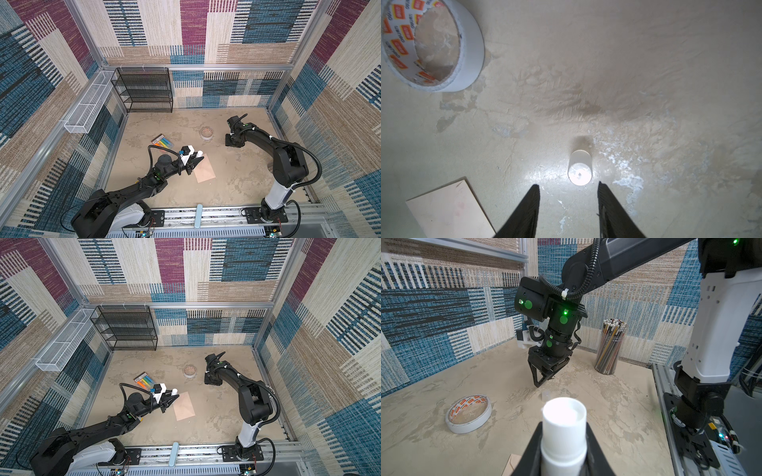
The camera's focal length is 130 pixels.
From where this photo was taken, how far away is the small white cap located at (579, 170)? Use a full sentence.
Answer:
Seen from the camera, the small white cap located at (579, 170) lies at a depth of 5.2 in.
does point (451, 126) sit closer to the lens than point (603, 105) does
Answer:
No.
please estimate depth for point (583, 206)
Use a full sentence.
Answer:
In camera coordinates, point (583, 206) has a depth of 6.5 in.
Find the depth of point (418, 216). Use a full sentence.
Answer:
Point (418, 216) appears at a camera distance of 7.7 in.
